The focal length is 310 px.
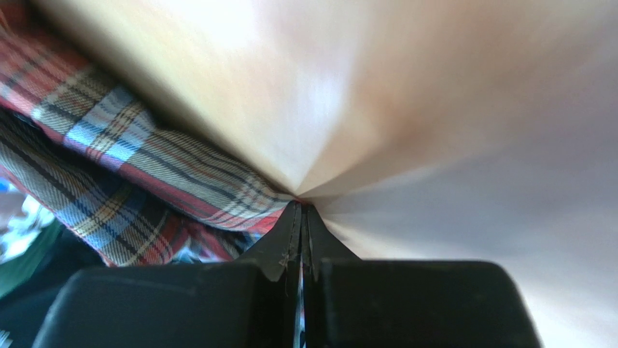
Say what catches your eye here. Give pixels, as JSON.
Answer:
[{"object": "tartan shirt", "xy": [145, 166]}]

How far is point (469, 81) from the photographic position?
6.3 cm

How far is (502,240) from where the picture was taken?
0.338 ft

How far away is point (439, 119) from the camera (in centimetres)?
7.5

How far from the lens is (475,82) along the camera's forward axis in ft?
0.206

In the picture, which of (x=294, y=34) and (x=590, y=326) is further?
(x=590, y=326)

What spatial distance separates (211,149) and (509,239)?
0.125 meters

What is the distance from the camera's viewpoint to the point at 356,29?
0.065 m

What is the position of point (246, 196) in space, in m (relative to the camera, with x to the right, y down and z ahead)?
(-0.027, 0.011, 0.145)

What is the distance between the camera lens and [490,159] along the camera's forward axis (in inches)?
3.05

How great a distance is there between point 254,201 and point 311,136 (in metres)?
0.055

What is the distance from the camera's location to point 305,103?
0.301 ft

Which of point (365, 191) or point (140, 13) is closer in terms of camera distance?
point (140, 13)

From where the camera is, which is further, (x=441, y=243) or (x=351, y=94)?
(x=441, y=243)

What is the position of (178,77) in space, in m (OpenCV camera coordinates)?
(-0.045, -0.034, 0.112)

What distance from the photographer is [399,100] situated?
0.075 m

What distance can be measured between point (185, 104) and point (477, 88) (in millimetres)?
106

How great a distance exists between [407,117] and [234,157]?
0.301 feet
